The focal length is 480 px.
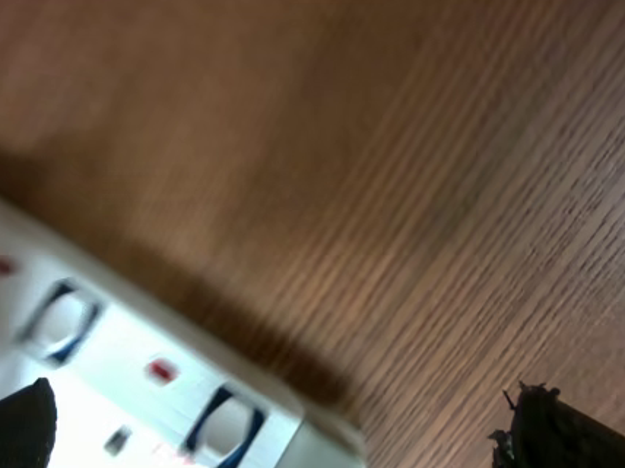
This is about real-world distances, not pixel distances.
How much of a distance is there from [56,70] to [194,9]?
1.89 inches

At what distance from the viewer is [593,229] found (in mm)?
136

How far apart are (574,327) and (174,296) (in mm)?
118

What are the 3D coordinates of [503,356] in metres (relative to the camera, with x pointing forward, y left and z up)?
(0.140, -0.055, -0.036)

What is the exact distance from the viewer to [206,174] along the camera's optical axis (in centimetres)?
14.3

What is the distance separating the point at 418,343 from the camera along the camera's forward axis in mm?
142

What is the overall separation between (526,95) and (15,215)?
0.155 meters

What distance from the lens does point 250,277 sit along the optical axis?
0.471 feet

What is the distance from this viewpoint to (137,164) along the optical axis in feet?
0.471

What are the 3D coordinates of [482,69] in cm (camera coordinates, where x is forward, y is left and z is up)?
(13.5, -4.7, 4.6)

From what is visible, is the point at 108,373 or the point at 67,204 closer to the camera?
the point at 108,373

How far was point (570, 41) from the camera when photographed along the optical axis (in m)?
0.133

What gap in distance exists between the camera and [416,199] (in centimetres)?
13.9

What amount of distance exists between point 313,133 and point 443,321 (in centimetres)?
6.7

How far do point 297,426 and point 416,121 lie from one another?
0.091 meters

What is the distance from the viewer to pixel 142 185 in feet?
0.472

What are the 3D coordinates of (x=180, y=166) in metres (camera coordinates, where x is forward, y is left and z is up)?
(0.143, 0.041, 0.020)

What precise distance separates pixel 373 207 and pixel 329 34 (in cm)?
5.2

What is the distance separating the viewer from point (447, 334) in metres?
0.141
